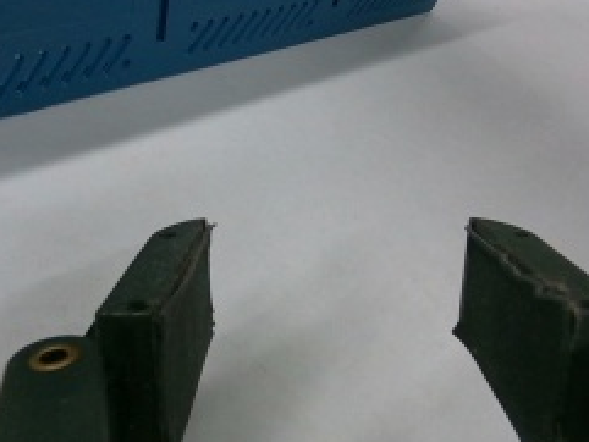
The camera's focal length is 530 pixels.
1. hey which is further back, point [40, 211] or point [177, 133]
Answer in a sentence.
Between point [177, 133] and point [40, 211], the one that lies farther from the camera is point [177, 133].
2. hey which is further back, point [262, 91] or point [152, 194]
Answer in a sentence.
Between point [152, 194] and point [262, 91], the one that lies farther from the camera is point [262, 91].
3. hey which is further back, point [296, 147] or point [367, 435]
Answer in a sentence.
Between point [367, 435] and point [296, 147], the one that lies farther from the camera is point [296, 147].
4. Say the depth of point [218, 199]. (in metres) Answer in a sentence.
The camera's distance to point [218, 199] comes out to 0.157 meters.
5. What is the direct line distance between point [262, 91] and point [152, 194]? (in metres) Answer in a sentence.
The estimated distance from point [152, 194] to point [262, 91] is 0.066 meters.
